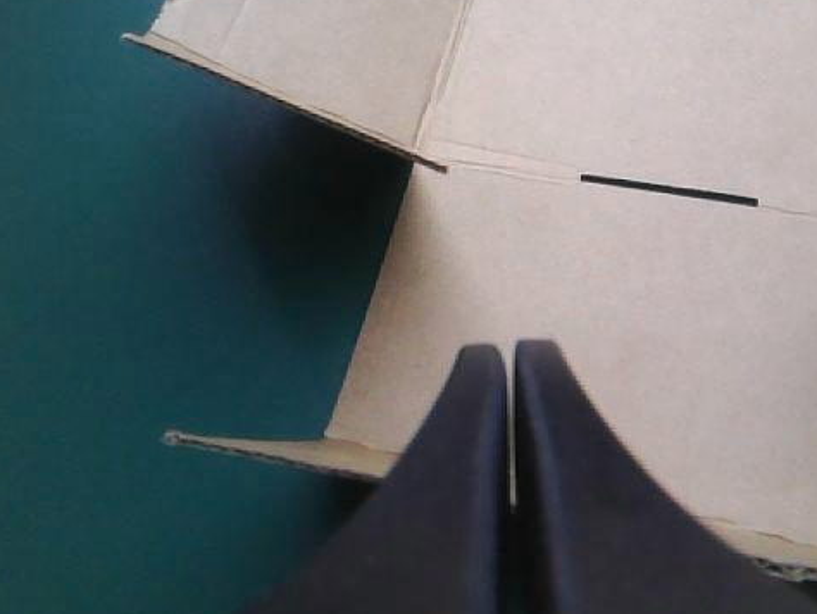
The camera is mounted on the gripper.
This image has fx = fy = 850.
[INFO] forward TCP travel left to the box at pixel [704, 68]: 20.0 centimetres
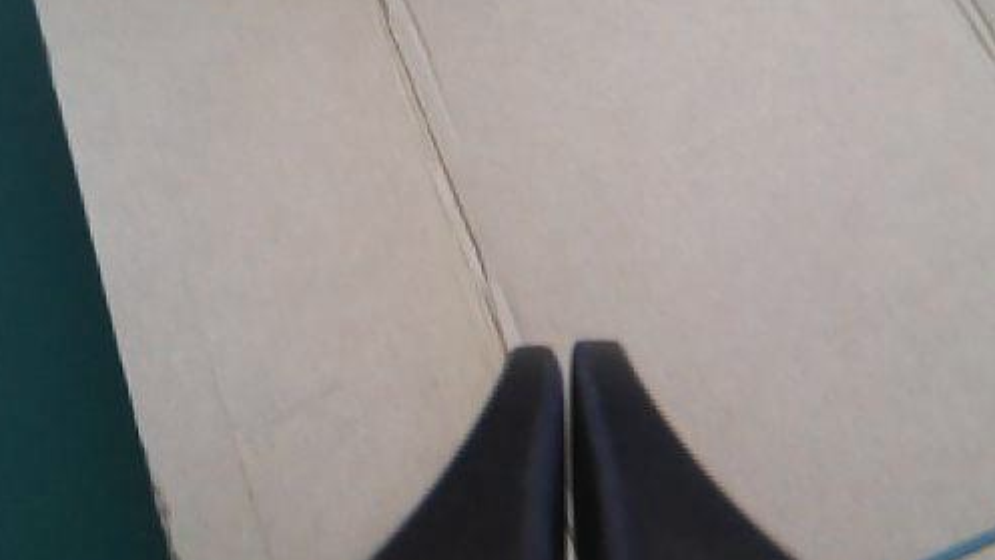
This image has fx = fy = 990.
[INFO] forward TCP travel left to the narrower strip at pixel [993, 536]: 11.4 centimetres
